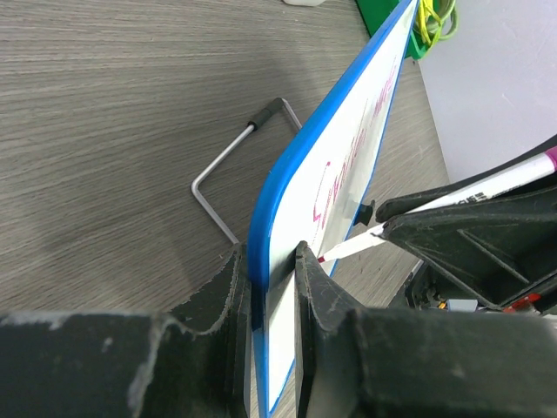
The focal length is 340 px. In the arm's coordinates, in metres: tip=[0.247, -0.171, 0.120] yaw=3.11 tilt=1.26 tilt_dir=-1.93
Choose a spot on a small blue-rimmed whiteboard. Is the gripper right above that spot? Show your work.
Small blue-rimmed whiteboard: pixel (316, 185)
Going straight down, the gripper lands at: (154, 268)
Gap right in the image ≈ 0.001 m
Gap up in the image ≈ 0.025 m
Image right, in the arm's axes = (cos(yaw), sin(yaw)) = (cos(3.11), sin(3.11)) = (-1.000, 0.032)
Image up, in the arm's axes = (-sin(yaw), cos(yaw)) = (-0.032, -1.000)
Move = gap right × image right + gap up × image up = 0.001 × (-1.000, 0.032) + 0.025 × (-0.032, -1.000) = (-0.002, -0.025) m
Target = tip + move = (0.247, -0.171) + (-0.002, -0.025) = (0.245, -0.196) m
Distance to move = √((-0.002)² + (-0.025)²) = 0.025 m
Lined up (within 0.02 m)? 0.025 ≥ 0.02, so no
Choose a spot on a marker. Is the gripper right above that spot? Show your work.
Marker: pixel (538, 165)
Going straight down, the gripper lands at: (154, 268)
Gap right in the image ≈ 0.097 m
Gap up in the image ≈ 0.042 m
Image right, in the arm's axes = (cos(yaw), sin(yaw)) = (cos(3.11), sin(3.11)) = (-1.000, 0.032)
Image up, in the arm's axes = (-sin(yaw), cos(yaw)) = (-0.032, -1.000)
Move = gap right × image right + gap up × image up = 0.097 × (-1.000, 0.032) + 0.042 × (-0.032, -1.000) = (-0.098, -0.039) m
Target = tip + move = (0.247, -0.171) + (-0.098, -0.039) = (0.149, -0.210) m
Distance to move = √((-0.098)² + (-0.039)²) = 0.105 m
Lined up (within 0.02 m)? 0.105 ≥ 0.02, so no
